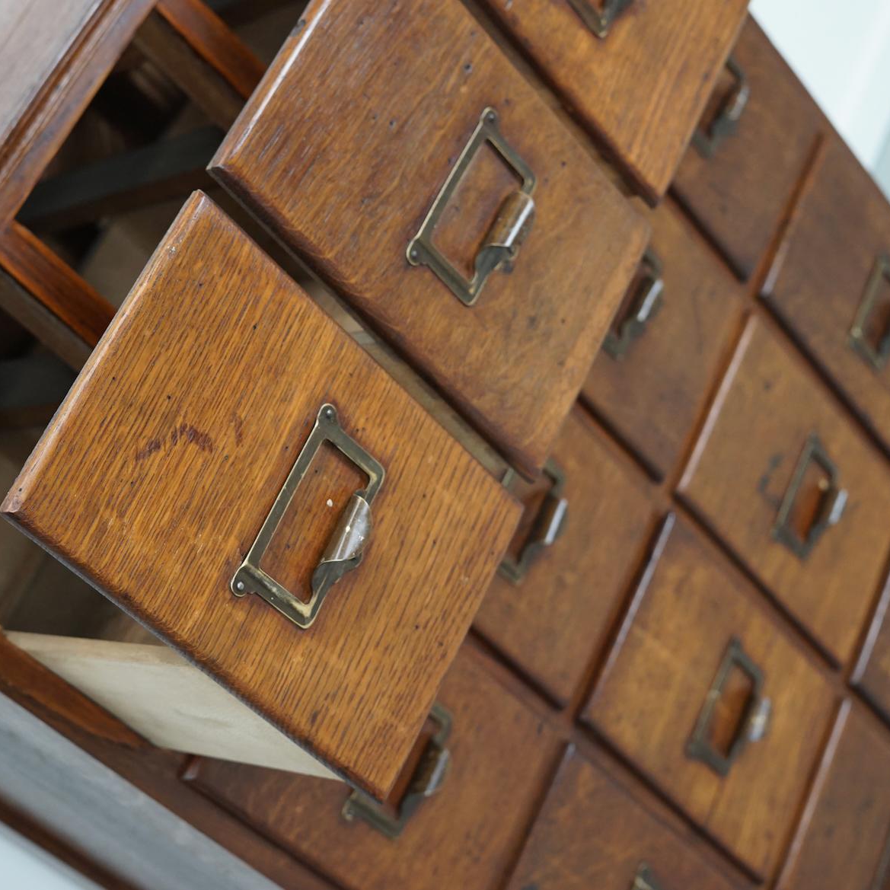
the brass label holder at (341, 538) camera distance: 28.1 in
